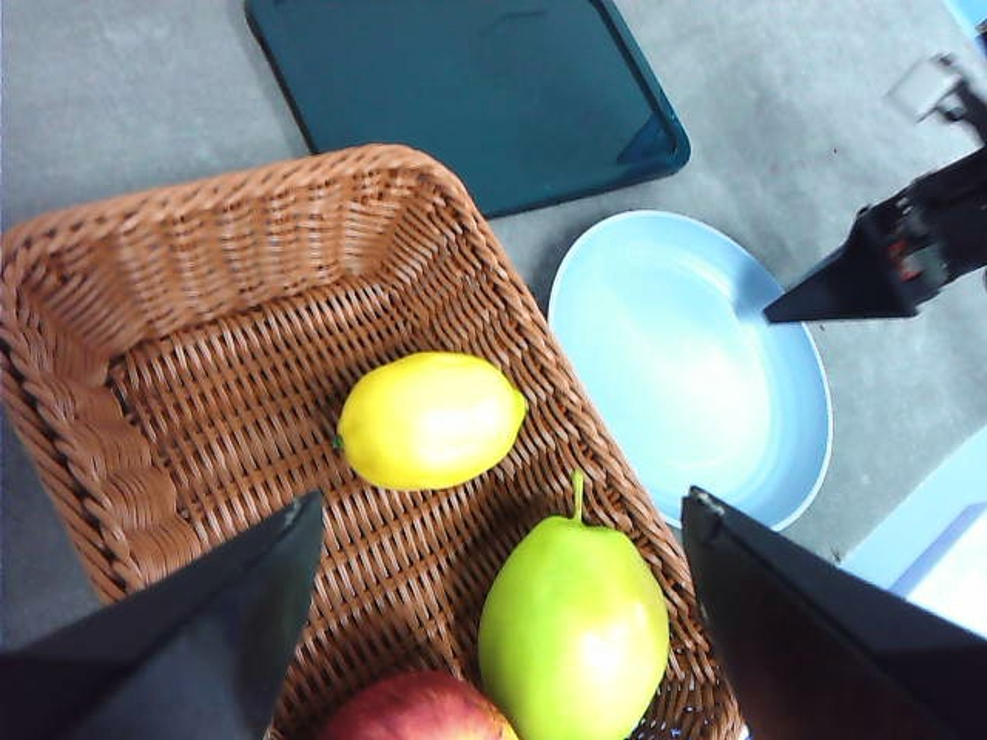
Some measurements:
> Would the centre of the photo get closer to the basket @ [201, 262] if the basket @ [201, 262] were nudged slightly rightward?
yes
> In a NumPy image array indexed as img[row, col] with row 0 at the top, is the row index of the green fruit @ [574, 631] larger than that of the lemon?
yes
